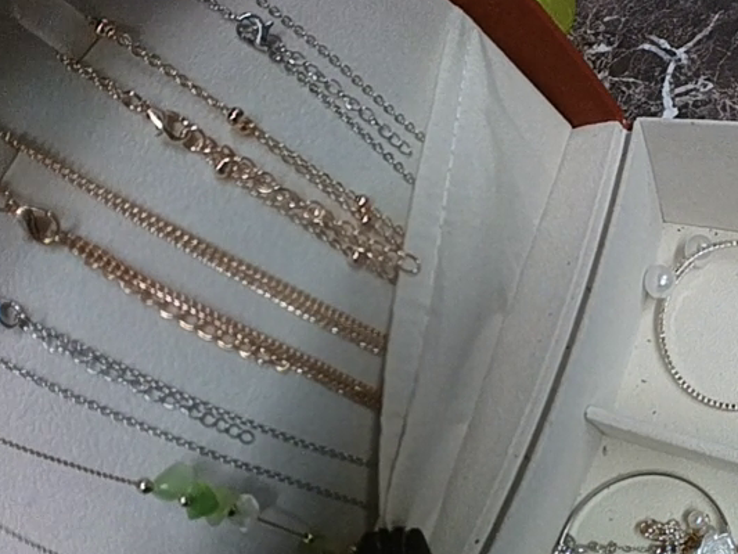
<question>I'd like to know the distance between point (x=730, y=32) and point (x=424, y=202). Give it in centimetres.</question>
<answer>Roughly 21.9 cm in a straight line.</answer>
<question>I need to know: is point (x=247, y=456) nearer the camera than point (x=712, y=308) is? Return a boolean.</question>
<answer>true</answer>
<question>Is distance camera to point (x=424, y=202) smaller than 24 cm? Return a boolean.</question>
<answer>true</answer>
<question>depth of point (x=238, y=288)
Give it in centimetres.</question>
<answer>About 8.7 cm.</answer>
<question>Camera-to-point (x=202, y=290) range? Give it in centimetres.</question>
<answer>It's roughly 8.3 cm from the lens.</answer>
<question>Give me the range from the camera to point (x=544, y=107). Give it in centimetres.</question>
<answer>Looks like 13.2 cm.</answer>
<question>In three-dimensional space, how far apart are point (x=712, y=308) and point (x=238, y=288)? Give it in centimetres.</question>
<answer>My estimate is 15.5 cm.</answer>
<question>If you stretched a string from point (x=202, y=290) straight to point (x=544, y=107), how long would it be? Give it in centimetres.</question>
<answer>roughly 11.1 cm</answer>
